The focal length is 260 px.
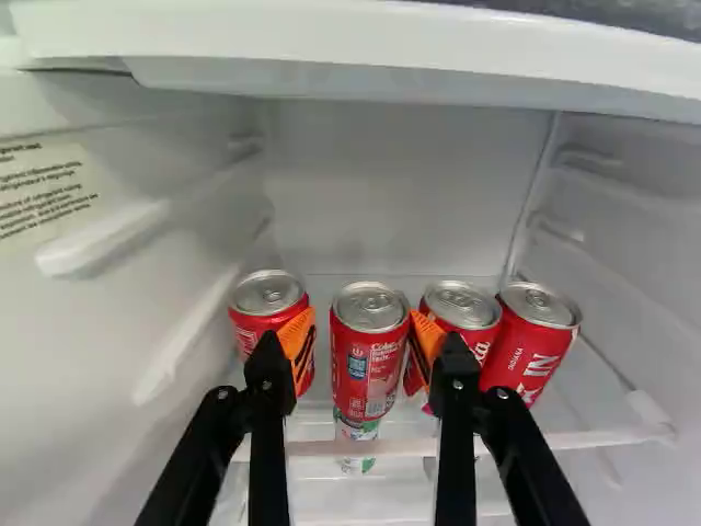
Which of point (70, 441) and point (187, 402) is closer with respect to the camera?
point (70, 441)

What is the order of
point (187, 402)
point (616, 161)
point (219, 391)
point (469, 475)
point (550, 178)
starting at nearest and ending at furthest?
point (469, 475) → point (219, 391) → point (187, 402) → point (616, 161) → point (550, 178)

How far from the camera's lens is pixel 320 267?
0.418 m

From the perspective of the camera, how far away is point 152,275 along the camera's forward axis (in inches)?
5.91

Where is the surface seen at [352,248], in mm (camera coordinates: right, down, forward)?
(-14, -39, 404)

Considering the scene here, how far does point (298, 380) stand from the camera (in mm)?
158

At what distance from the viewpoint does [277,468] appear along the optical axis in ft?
0.295

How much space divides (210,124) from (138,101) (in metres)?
0.078

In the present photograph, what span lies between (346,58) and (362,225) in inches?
12.07

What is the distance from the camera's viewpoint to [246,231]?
0.920ft

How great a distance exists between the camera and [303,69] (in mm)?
85

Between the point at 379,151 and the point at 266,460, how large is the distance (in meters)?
0.337

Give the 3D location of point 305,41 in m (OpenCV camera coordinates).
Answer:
(-0.017, -0.069, 0.076)

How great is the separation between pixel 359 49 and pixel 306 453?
0.230 meters

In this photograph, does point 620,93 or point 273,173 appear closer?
point 620,93

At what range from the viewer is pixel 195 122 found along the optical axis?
18.6 centimetres

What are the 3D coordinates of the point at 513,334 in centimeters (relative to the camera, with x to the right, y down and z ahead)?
(10.6, 4.2, 18.1)

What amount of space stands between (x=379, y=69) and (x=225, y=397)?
0.144 meters

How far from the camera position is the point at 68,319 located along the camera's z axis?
10.4 cm

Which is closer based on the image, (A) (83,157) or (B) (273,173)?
(A) (83,157)

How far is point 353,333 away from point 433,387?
5.4 centimetres

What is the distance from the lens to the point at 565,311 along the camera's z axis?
0.181 m

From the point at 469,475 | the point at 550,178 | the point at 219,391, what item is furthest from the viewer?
the point at 550,178
